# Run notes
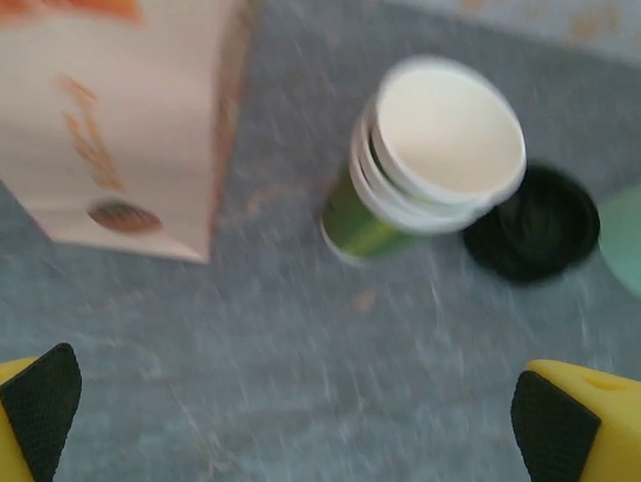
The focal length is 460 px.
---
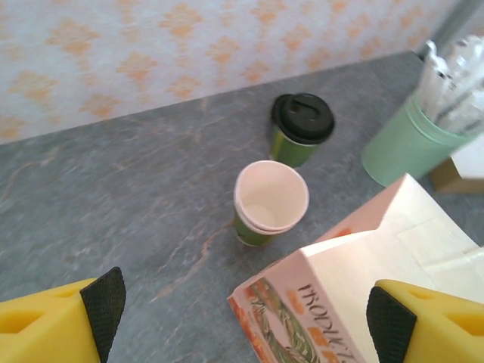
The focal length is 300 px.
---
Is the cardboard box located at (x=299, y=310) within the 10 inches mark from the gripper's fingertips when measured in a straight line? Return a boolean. True
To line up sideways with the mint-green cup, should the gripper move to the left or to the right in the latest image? right
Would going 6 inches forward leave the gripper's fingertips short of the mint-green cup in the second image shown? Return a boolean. True
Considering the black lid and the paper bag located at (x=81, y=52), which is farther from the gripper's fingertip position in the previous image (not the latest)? black lid
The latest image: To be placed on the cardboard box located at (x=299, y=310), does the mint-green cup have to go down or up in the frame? down
